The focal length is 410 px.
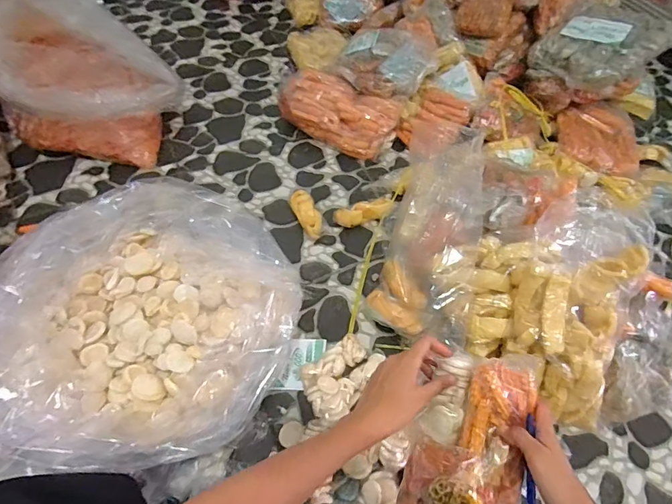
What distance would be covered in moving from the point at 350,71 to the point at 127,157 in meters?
0.546

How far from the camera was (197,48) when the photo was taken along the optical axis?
48.01 inches

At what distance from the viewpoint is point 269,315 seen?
624mm

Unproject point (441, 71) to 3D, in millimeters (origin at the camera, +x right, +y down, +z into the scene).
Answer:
(262, -446, 1000)

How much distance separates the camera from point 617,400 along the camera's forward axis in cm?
62.6

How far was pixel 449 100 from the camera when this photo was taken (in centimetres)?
96.1

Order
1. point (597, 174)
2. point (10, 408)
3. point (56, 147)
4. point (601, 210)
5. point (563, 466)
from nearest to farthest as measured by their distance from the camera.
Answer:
point (563, 466)
point (10, 408)
point (601, 210)
point (597, 174)
point (56, 147)

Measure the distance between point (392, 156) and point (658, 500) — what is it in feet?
2.663

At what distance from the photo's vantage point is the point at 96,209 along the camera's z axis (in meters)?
0.594

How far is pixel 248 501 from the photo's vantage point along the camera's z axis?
314 millimetres

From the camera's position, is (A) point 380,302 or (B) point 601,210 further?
(A) point 380,302

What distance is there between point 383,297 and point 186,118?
69.8 cm

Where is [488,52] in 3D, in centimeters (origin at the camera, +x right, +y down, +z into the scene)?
(36.7, -47.8, 96.1)

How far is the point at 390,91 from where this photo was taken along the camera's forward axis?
38.25 inches

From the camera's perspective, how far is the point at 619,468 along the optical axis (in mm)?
612

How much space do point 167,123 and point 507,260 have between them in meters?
0.862

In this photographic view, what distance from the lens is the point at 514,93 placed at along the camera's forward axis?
937 mm

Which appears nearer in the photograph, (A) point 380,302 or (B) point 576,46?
(A) point 380,302

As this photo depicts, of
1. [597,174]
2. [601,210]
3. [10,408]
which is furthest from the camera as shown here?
[597,174]

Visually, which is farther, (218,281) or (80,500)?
(218,281)

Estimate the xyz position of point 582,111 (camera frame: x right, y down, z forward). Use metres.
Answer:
(0.622, -0.354, 0.990)

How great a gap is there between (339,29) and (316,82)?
342 mm

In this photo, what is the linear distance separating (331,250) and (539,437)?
21.47 inches
